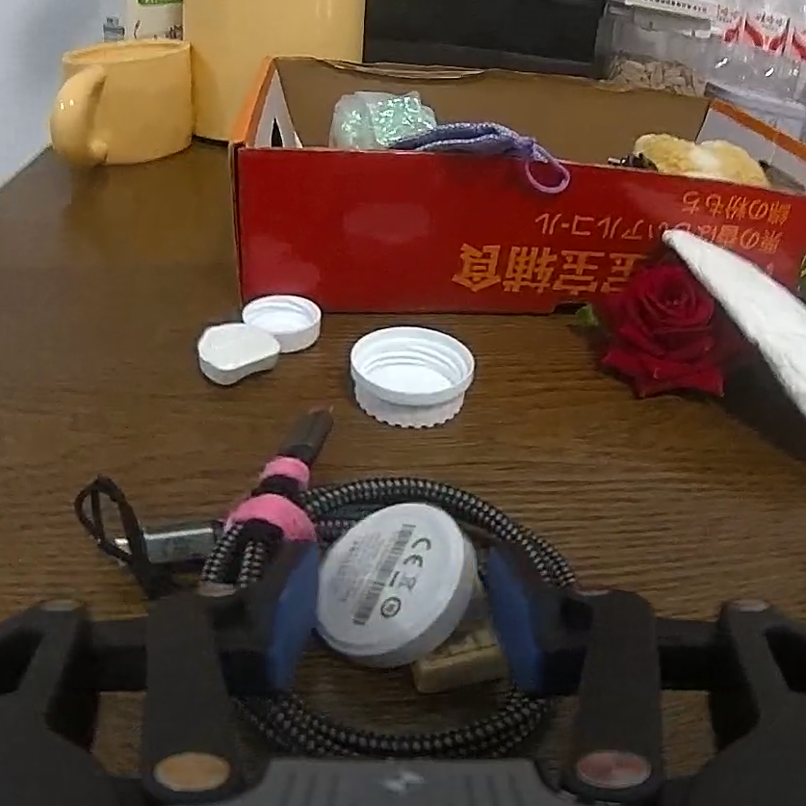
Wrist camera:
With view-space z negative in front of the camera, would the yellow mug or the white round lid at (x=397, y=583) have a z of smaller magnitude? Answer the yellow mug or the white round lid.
the white round lid
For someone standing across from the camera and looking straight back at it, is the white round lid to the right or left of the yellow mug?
left
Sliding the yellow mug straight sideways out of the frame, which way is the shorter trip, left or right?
left
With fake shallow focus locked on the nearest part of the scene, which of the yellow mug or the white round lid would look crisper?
the white round lid
